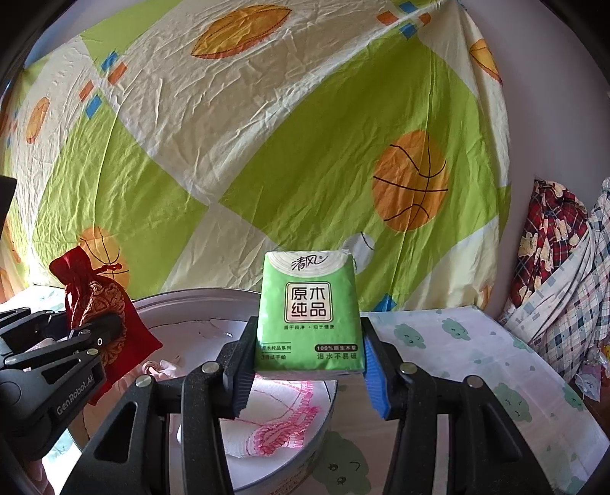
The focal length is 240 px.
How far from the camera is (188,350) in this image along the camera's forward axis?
0.255 meters

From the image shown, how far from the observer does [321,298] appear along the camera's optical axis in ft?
0.362

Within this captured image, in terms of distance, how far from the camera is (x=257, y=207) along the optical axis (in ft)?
1.078

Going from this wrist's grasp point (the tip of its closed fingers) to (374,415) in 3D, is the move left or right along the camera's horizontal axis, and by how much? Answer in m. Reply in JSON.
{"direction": "right", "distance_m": 0.064}

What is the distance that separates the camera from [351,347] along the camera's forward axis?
96mm

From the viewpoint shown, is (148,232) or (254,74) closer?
(254,74)

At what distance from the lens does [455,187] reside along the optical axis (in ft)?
1.054

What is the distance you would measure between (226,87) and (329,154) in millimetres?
183

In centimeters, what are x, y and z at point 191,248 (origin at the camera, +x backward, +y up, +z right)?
(-33.7, 2.2, -18.2)

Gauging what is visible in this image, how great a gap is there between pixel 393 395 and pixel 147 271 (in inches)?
16.32

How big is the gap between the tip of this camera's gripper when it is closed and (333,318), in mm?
29

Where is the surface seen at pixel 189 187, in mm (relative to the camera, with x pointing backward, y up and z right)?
(-291, 106, -168)

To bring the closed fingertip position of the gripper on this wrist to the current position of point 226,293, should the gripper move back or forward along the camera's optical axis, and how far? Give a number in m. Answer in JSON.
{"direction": "forward", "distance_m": 0.171}

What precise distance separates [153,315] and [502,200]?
590mm

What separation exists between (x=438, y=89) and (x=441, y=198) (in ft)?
0.648

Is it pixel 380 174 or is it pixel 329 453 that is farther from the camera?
pixel 380 174

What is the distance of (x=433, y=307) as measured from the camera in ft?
1.293

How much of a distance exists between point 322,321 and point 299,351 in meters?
0.017

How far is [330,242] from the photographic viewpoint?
1.157 feet

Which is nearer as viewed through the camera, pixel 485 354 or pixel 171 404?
pixel 171 404

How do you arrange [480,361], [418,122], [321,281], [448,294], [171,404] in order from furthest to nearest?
[448,294], [418,122], [480,361], [321,281], [171,404]

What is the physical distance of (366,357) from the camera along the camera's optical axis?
9.4 centimetres

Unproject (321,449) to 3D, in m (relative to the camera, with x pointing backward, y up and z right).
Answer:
(-0.148, -0.155, 0.012)

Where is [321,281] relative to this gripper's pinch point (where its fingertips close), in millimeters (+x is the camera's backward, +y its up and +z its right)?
(13, 27, 6)

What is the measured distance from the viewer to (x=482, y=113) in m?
0.265

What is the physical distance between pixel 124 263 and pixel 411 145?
1.697 ft

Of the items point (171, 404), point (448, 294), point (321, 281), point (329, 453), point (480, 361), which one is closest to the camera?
point (171, 404)
